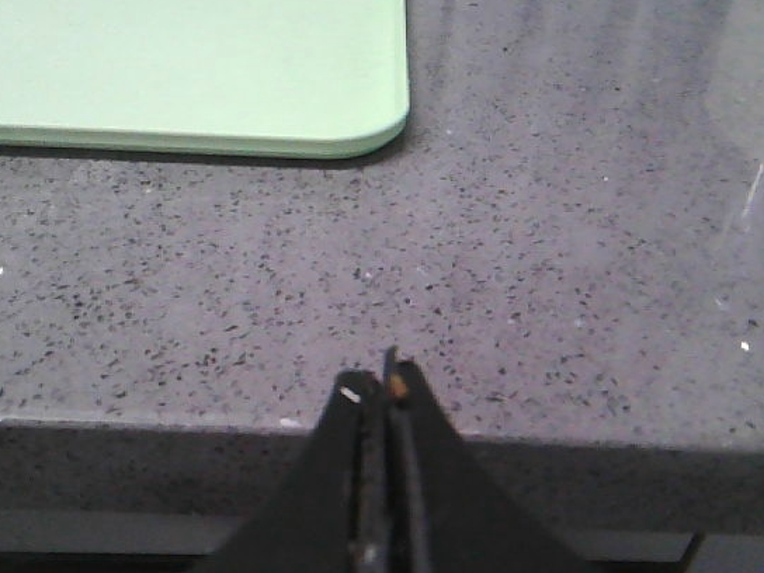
up/down move to align with the tray seen at (58,45) (tool frame): up by 3.5 centimetres
forward gap from the gripper tips along the tool axis to the tray seen at (58,45): 26.9 centimetres
lateral move to align with the tray seen at (58,45): left by 16.4 centimetres
